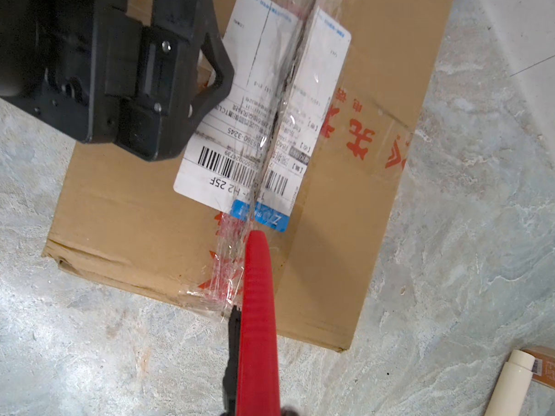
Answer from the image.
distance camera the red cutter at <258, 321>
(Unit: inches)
3.3 inches.
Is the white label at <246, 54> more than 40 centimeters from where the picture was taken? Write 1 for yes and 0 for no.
0
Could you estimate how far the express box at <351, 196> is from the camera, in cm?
22.2 centimeters.
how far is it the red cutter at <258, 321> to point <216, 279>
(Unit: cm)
10.7 centimeters.
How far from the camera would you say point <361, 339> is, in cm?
36.9 centimeters.
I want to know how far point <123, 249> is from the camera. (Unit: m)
0.168 meters.
